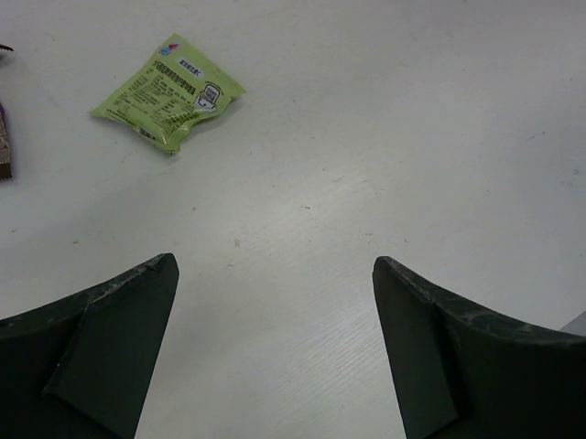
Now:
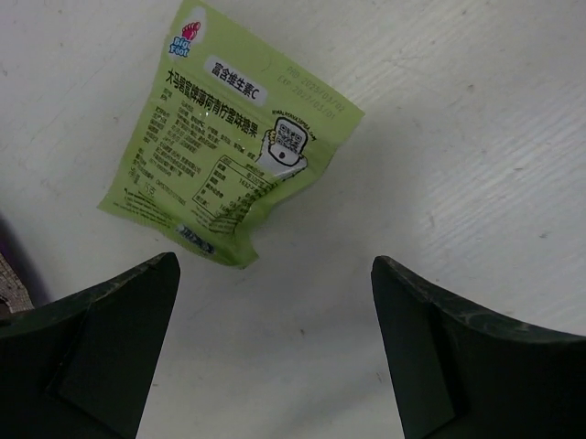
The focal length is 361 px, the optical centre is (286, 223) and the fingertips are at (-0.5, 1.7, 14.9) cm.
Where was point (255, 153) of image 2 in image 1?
[191, 101]
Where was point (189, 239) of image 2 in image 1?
[143, 132]
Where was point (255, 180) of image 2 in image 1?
[189, 109]
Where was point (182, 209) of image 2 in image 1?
[144, 116]
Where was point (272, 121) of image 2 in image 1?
[204, 86]
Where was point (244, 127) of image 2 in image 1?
[188, 90]
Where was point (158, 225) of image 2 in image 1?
[124, 127]
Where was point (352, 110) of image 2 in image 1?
[241, 88]
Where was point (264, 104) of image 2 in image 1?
[201, 78]
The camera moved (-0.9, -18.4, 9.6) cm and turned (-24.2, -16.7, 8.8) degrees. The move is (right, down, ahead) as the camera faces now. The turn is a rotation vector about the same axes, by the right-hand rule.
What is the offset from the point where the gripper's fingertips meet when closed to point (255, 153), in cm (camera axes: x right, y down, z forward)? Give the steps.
Match in image 1: (191, 101)
Lens distortion: small
Corrected for the turn = (191, 101) rotated by (24.2, 16.7, -8.8) degrees = (254, -86)
Disparity in y = -86 - 153 = -239 px
Pixels from centre = -86 - 223 = -309 px
Depth = (focal length × move down - pixels from centre × move ahead) / disparity = (361 × (-18.4) - (-309) × 9.6) / (-239) = (-6642.4 - (-2966.4)) / (-239) = -3676 / (-239) = 15.4 cm
Right of the camera = (x - centre x) × depth / focal length = (255 - 286) × 15.4 / 361 = -1.3 cm
Down from the camera = (y - centre y) × depth / focal length = (153 - 223) × 15.4 / 361 = -3.0 cm
From the fingertips = (right, down, depth) - fingertips = (-1.3, -3.0, 15.4) - (-0.5, 1.7, 14.9) = (-0.8, -4.7, 0.5) cm
Between the fingers? no
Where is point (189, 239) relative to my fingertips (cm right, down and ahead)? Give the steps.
Match in image 1: (143, 132)
Lens distortion: small
Corrected for the turn = (143, 132) rotated by (24.2, 16.7, -8.8) degrees = (213, -25)
Disparity in y = -25 - 239 = -264 px
Pixels from centre = -25 - 223 = -248 px
Depth = (focal length × move down - pixels from centre × move ahead) / disparity = (361 × (-18.4) - (-248) × 9.6) / (-264) = (-6642.4 - (-2380.8)) / (-264) = -4261.6 / (-264) = 16.1 cm
Right of the camera = (x - centre x) × depth / focal length = (189 - 286) × 16.1 / 361 = -4.3 cm
Down from the camera = (y - centre y) × depth / focal length = (239 - 223) × 16.1 / 361 = 0.7 cm
From the fingertips = (right, down, depth) - fingertips = (-4.3, 0.7, 16.1) - (-0.5, 1.7, 14.9) = (-3.8, -1.0, 1.2) cm
Between the fingers? maybe
